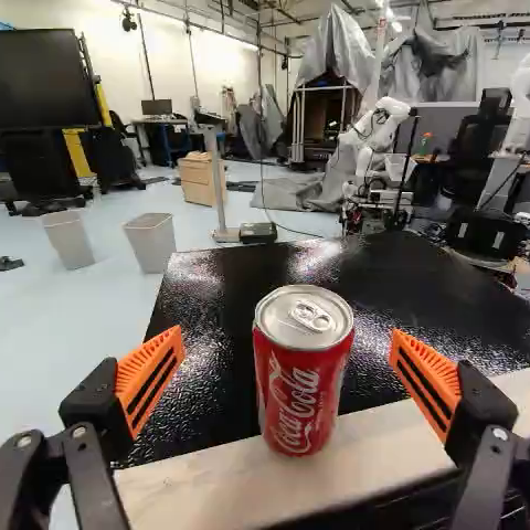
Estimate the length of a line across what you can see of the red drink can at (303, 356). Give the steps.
Actual size ≈ 11.2 cm
Edge pixels: (303, 285), (303, 455)
Size in pixels = 455 - 285 = 170 px
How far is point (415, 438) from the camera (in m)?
0.188
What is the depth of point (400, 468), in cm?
17.3
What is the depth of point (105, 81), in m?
4.916
